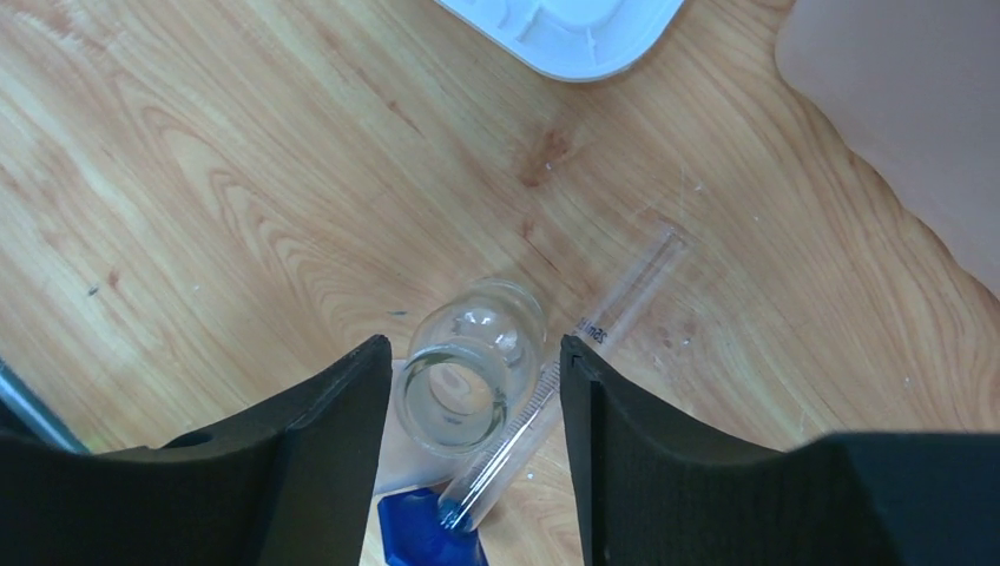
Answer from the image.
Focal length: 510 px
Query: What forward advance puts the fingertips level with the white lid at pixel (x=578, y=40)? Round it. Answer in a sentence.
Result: The white lid at pixel (x=578, y=40) is 0.11 m ahead.
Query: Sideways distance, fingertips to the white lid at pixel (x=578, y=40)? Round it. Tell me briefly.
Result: Estimate: 0.04 m right.
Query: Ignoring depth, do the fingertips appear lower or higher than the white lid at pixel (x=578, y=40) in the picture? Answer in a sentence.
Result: The fingertips are lower in the picture.
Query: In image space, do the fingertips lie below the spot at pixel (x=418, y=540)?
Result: No.
